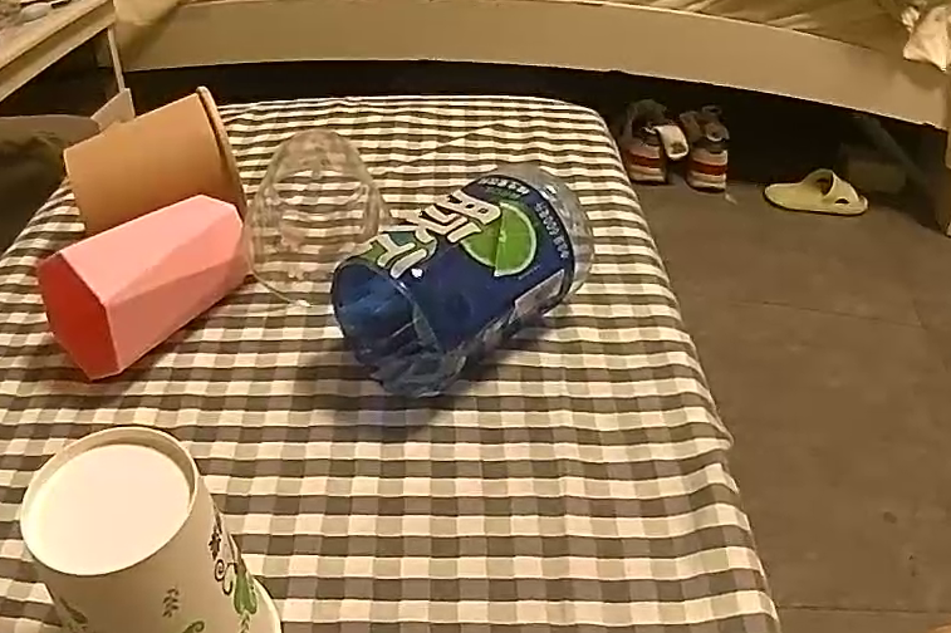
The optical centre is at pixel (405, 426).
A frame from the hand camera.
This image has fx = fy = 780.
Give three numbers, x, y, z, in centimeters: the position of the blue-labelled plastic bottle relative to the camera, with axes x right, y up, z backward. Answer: 1.8, 5.8, -29.7
